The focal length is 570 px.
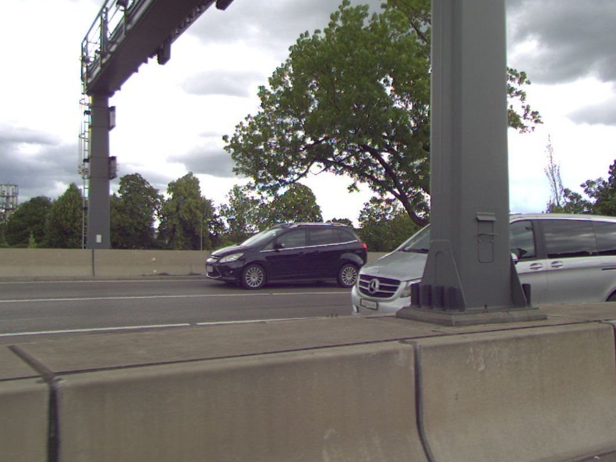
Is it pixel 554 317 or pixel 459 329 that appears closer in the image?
pixel 459 329

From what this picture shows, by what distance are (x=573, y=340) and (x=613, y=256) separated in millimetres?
5987

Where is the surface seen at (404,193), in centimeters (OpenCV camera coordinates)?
(473, -179, 2868)

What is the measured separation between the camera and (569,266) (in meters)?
8.84

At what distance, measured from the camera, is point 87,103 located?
1632 centimetres

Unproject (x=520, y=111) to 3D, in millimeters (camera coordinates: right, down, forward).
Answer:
(9554, -5198, 26323)

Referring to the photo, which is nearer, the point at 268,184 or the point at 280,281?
the point at 280,281

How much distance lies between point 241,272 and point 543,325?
11.1m

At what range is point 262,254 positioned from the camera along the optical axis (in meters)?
14.4

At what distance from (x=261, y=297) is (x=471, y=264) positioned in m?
7.73

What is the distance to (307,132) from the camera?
28.9m

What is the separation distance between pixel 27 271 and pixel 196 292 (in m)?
5.51

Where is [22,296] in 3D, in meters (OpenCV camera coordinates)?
(-5.56, 1.21, 10.62)

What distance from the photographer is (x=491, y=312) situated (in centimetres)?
432

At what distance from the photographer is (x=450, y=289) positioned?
4.18 metres

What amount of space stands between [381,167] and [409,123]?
264cm

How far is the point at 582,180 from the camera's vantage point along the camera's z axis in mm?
38535

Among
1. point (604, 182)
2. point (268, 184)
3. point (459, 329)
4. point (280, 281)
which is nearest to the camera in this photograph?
point (459, 329)

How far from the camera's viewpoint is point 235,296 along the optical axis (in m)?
11.7

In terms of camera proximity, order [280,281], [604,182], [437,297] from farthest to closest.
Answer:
1. [604,182]
2. [280,281]
3. [437,297]

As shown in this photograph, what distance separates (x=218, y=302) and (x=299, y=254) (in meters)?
4.37

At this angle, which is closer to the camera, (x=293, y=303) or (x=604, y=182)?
(x=293, y=303)

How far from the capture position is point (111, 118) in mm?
16424
